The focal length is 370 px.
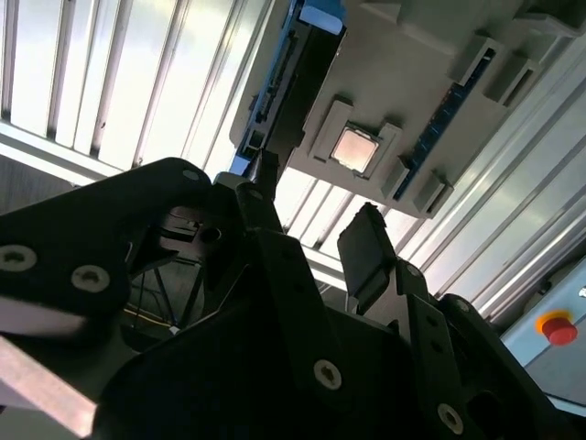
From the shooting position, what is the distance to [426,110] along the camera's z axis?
0.304 meters

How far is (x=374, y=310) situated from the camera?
4.52 inches

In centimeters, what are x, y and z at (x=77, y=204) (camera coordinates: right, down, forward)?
(-4.6, -0.3, 7.8)

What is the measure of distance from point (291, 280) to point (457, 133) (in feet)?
0.943

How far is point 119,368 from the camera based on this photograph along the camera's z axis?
63mm

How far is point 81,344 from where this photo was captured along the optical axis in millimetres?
62

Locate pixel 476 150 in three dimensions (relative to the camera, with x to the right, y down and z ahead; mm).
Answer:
(171, -62, 333)

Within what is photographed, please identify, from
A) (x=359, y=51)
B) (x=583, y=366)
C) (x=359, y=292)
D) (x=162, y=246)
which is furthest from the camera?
(x=583, y=366)

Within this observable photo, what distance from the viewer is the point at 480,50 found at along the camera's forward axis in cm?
26.5

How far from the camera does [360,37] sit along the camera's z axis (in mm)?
276

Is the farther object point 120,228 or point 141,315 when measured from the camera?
point 141,315

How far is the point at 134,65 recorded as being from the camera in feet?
0.996

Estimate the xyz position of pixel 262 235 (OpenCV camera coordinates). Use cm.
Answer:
(-0.7, 0.4, 9.1)

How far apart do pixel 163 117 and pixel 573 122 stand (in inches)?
14.32

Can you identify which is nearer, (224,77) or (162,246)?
(162,246)

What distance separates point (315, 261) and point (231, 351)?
342 mm

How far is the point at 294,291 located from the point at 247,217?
0.030 m

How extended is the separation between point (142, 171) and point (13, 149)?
336mm

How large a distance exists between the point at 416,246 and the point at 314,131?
6.79 inches

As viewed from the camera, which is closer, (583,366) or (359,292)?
(359,292)

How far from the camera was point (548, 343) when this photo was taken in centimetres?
40.6

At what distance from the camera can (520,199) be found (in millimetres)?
357

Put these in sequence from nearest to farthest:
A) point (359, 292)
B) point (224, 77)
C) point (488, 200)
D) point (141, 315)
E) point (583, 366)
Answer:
point (359, 292) < point (224, 77) < point (488, 200) < point (583, 366) < point (141, 315)
